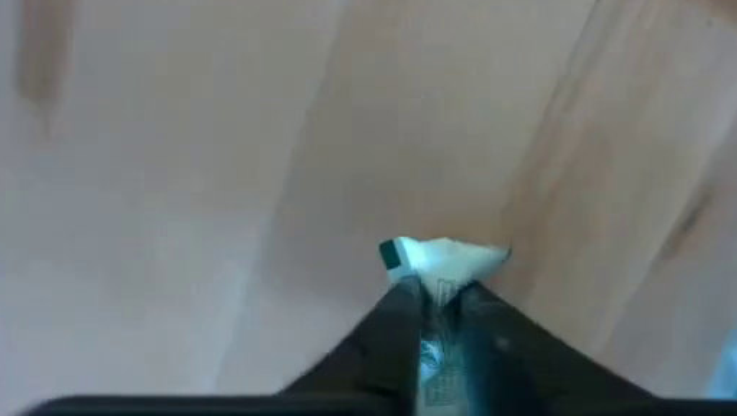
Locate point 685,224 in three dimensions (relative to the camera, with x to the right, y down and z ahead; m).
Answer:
(0.075, 0.004, 0.105)

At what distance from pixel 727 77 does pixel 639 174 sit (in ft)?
0.089

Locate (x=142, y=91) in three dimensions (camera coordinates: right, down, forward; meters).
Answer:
(-0.042, -0.021, 0.090)

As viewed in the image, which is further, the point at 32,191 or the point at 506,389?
the point at 32,191

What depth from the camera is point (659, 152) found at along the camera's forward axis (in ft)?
0.326

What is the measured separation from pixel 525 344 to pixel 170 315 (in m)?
0.074

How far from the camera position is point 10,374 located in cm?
10.4

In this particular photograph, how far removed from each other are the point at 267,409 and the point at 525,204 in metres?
0.080

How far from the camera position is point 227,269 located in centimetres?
10.0

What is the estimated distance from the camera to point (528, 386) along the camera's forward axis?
0.062 m

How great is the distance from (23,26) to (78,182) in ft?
0.092

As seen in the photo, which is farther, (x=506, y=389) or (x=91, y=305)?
(x=91, y=305)

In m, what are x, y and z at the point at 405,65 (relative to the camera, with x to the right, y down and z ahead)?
(0.007, -0.027, 0.091)

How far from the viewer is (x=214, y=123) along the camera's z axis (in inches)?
3.63

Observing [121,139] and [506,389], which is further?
[121,139]

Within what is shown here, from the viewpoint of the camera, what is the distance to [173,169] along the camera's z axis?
3.70 inches

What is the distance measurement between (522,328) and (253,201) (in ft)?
0.189

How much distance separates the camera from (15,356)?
0.337 ft

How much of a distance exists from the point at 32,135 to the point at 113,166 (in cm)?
1.4

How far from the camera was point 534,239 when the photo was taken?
0.339 ft

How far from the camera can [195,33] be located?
0.288ft
